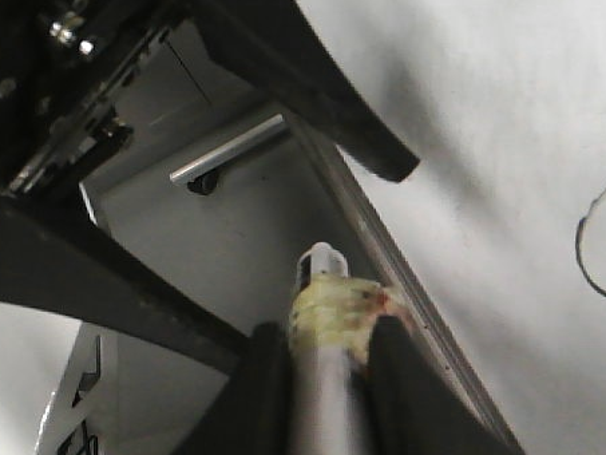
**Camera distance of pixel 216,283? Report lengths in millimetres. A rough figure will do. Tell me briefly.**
Looks like 1355 mm.

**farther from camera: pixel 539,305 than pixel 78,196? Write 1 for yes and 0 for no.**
1

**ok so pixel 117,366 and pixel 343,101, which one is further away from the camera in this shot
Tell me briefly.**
Looks like pixel 117,366.

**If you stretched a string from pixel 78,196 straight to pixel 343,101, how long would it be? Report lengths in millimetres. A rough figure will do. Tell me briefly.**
Looks like 81 mm.

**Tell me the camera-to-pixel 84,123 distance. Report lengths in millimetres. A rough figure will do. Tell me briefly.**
Somewhere near 161 mm.

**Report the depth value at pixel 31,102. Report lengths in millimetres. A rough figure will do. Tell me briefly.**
Estimated at 145 mm.

